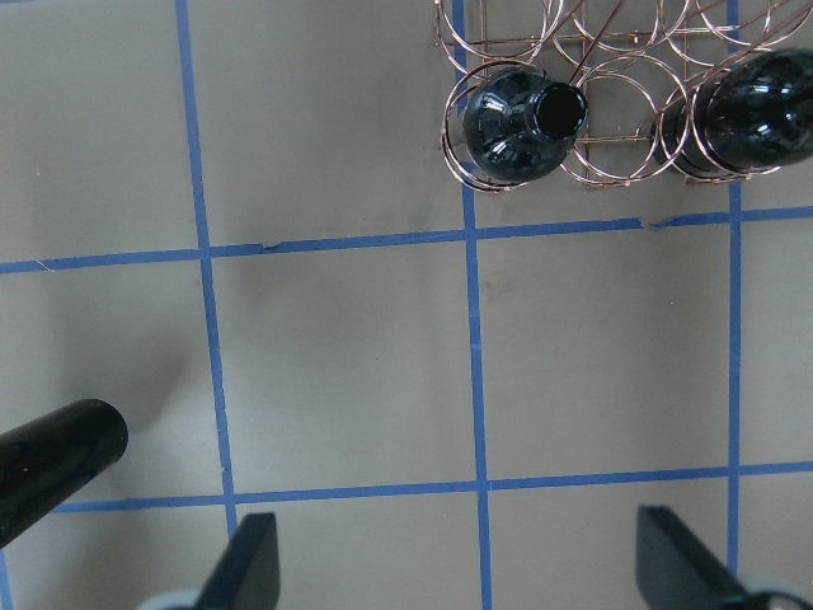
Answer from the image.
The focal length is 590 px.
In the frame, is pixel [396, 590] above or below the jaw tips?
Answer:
Below.
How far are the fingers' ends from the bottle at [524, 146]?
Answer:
10 inches.
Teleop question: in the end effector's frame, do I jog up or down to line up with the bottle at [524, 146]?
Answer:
Up.
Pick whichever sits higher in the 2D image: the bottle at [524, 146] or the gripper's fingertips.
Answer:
The bottle at [524, 146].
